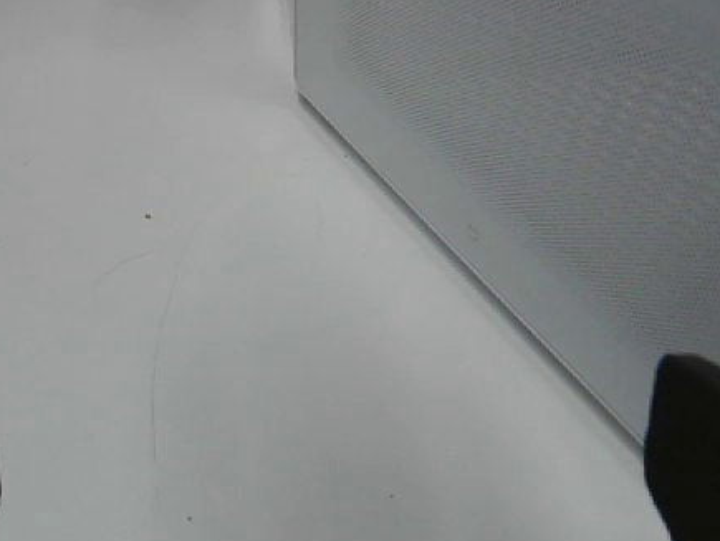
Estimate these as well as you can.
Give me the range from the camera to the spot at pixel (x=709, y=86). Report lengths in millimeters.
Around 269 mm.
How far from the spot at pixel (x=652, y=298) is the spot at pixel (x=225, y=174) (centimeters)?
Around 27.0 cm, point to point.
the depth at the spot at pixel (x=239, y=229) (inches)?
Depth: 18.7 in.
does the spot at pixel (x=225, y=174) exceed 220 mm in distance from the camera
Yep.
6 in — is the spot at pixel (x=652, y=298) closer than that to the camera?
Nope.
